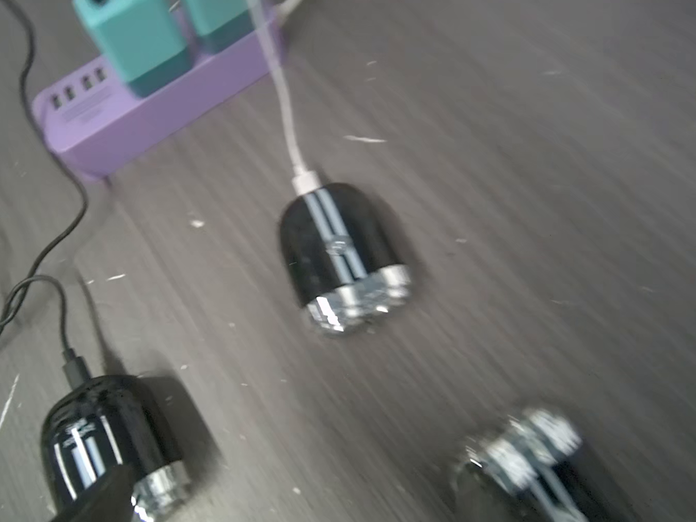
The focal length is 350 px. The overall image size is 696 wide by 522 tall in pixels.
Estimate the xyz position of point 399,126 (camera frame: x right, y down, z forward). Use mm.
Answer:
(30, -78, 229)

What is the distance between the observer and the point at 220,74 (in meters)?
0.219

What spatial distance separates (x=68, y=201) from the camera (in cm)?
21.1

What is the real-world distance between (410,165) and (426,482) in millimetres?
161

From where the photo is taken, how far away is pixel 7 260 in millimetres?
197

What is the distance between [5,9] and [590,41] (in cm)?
44.4

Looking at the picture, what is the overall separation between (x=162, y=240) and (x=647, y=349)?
266mm

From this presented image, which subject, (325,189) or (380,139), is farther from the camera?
(380,139)

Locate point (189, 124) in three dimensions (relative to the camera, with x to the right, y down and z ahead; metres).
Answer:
(-0.109, -0.087, 0.230)

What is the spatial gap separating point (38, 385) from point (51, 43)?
247 mm

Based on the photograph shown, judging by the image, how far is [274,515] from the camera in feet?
0.518

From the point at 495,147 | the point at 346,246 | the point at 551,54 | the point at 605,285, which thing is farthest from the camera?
the point at 551,54

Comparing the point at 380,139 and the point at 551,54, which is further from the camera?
the point at 551,54

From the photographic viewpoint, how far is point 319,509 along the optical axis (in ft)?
0.523

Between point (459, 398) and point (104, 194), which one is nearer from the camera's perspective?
point (459, 398)

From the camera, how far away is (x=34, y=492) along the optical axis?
0.157m

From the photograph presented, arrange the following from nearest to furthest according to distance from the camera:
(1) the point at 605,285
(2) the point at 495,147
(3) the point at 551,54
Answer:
(1) the point at 605,285, (2) the point at 495,147, (3) the point at 551,54

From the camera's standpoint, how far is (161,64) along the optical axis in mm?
191

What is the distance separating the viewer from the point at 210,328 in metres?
0.186

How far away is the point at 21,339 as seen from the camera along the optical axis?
0.596ft

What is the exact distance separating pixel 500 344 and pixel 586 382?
42 millimetres

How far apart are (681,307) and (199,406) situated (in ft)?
0.821

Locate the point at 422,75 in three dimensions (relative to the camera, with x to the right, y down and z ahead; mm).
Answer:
(46, -113, 242)
